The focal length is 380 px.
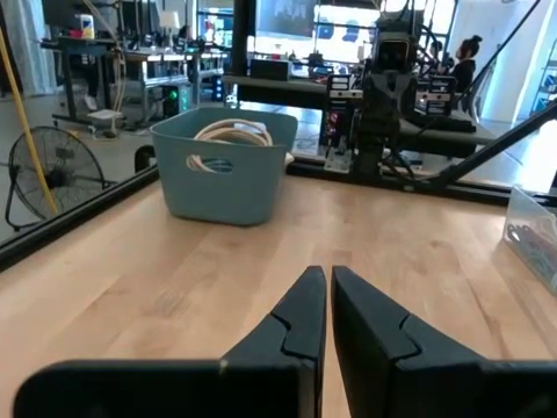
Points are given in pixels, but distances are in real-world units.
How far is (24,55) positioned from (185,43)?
2.002 meters

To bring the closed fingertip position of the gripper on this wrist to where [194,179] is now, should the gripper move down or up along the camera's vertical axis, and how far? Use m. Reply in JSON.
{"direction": "up", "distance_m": 0.059}

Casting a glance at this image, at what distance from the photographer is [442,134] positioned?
1026 mm

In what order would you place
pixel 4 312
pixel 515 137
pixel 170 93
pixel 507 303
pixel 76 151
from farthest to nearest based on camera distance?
pixel 170 93 → pixel 76 151 → pixel 515 137 → pixel 507 303 → pixel 4 312

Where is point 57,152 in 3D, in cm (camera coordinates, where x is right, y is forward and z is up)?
(-120.9, 208.8, 30.8)

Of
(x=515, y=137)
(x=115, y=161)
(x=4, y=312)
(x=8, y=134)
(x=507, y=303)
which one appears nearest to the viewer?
(x=4, y=312)

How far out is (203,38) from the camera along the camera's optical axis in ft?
14.952

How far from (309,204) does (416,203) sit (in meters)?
0.200

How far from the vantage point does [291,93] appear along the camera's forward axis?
1072 mm

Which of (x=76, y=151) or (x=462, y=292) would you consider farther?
(x=76, y=151)

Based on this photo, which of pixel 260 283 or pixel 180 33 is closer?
pixel 260 283

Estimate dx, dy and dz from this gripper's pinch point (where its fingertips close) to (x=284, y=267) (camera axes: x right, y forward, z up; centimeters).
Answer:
(-0.6, 32.7, -4.8)

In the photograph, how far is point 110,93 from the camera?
4561 mm

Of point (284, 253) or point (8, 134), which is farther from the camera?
point (8, 134)

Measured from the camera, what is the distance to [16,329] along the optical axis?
0.318 meters

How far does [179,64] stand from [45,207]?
128.92 inches

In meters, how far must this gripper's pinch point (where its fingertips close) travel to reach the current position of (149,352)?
0.247

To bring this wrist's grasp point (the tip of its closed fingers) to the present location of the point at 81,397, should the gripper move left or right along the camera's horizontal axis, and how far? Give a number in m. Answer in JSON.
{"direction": "left", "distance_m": 0.033}

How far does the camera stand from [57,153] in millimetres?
2090

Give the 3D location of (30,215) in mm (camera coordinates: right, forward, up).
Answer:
(-1486, 2287, -39)

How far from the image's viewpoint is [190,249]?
0.459 meters

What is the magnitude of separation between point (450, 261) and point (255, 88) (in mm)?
798

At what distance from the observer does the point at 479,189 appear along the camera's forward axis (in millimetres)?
731

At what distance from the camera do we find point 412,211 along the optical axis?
621 mm

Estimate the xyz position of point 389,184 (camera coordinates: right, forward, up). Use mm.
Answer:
(218, 732, 49)

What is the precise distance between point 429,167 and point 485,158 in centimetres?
23.7

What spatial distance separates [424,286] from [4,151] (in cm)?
399.4
